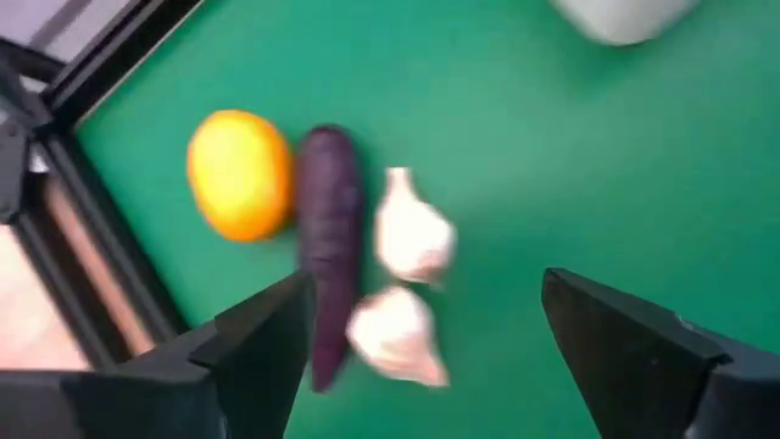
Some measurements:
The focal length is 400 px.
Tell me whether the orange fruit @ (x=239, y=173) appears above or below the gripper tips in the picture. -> The orange fruit @ (x=239, y=173) appears above the gripper tips in the picture.
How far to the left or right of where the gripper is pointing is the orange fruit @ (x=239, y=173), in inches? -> Roughly 3.8 inches left for the orange fruit @ (x=239, y=173).
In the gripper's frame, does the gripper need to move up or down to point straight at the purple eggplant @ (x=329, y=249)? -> In the gripper frame, the vertical direction toward the purple eggplant @ (x=329, y=249) is down.
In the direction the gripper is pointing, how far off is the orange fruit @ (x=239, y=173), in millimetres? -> Estimated 120 millimetres.
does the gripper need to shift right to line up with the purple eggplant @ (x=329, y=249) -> no
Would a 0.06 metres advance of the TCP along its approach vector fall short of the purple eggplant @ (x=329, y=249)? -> yes
